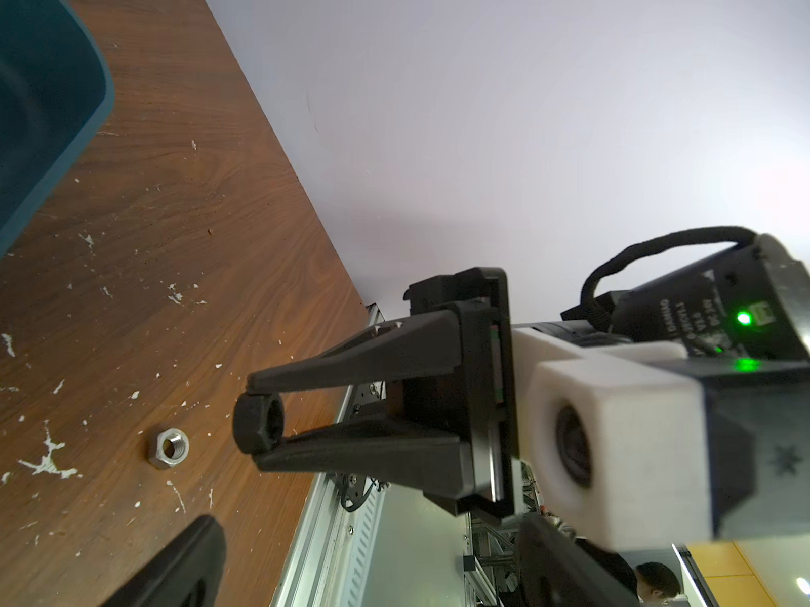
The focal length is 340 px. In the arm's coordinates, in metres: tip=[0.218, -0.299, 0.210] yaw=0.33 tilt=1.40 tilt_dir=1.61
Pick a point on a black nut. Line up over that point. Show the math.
Black nut: pixel (260, 414)
Where the gripper would land: (367, 524)
Error right in the image: about -0.017 m
Error up in the image: about 0.034 m
Image right, in the arm's axes = (cos(yaw), sin(yaw)) = (cos(0.33), sin(0.33)) = (0.946, 0.324)
Image up, in the arm's axes = (-sin(yaw), cos(yaw)) = (-0.324, 0.946)
Move = error right * image right + error up * image up = -0.017 * (0.946, 0.324) + 0.034 * (-0.324, 0.946) = (-0.027, 0.027) m
New position = tip + move = (0.218, -0.299) + (-0.027, 0.027) = (0.191, -0.272) m
Length of the move = sqrt((-0.027)^2 + 0.027^2) = 0.038 m
Lined up before the move (within 0.02 m)? 0.038 >= 0.02, so no
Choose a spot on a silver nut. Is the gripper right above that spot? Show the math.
Silver nut: pixel (169, 449)
Where the gripper would land: (367, 524)
Error right in the image: about 0.037 m, ignoring height (the point only appears left of the landing spot because of the viewpoint)
Error up in the image: about 0.084 m
Image right, in the arm's axes = (cos(yaw), sin(yaw)) = (cos(0.33), sin(0.33)) = (0.946, 0.324)
Image up, in the arm's axes = (-sin(yaw), cos(yaw)) = (-0.324, 0.946)
Move = error right * image right + error up * image up = 0.037 * (0.946, 0.324) + 0.084 * (-0.324, 0.946) = (0.008, 0.091) m
New position = tip + move = (0.218, -0.299) + (0.008, 0.091) = (0.226, -0.208) m
Length of the move = sqrt(0.008^2 + 0.091^2) = 0.091 m
Lined up (within 0.02 m)? 0.091 >= 0.02, so no
